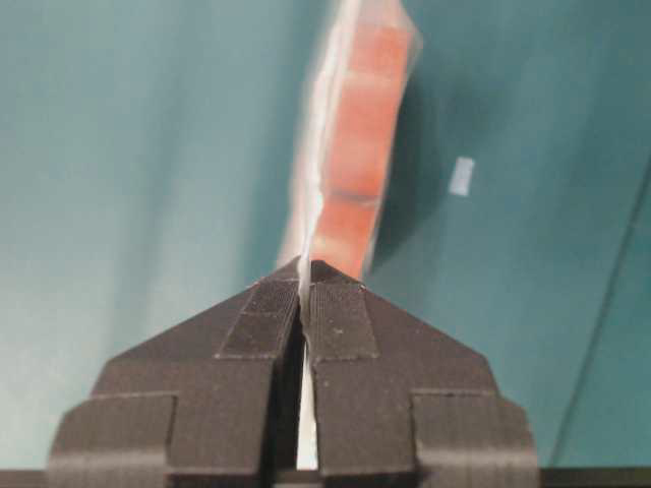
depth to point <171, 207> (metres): 0.328
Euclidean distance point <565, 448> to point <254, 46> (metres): 0.251
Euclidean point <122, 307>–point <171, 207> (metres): 0.061
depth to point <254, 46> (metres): 0.302
